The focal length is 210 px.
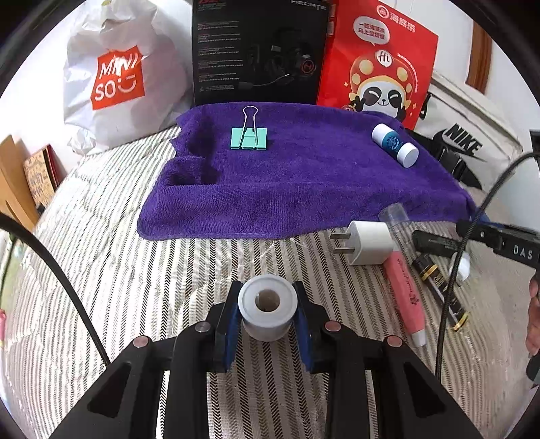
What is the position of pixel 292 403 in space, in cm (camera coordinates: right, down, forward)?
(1.4, 9.2, 8.5)

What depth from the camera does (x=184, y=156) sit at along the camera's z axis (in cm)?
15.9

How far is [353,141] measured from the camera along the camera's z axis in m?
0.268

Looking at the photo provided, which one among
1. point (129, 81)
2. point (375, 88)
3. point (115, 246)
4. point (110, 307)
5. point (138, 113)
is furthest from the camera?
point (375, 88)

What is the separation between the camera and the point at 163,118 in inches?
10.22

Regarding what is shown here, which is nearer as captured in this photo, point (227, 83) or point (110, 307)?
point (110, 307)

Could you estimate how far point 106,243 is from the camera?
0.469 ft

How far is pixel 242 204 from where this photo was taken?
0.446ft

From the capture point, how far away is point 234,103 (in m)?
0.255

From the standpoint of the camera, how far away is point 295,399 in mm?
87

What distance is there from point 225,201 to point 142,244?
0.079 metres

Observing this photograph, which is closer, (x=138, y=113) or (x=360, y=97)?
(x=138, y=113)

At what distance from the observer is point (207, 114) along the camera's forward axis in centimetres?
24.5

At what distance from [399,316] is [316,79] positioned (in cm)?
35.1

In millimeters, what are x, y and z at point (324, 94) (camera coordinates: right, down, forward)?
(98, -237, 281)

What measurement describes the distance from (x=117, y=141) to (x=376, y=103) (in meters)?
0.443

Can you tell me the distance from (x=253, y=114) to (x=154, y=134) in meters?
0.165

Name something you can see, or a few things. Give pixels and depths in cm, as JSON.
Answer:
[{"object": "striped bed", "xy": [111, 270], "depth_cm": 12.8}, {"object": "white tape roll", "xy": [267, 305], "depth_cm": 10.4}]
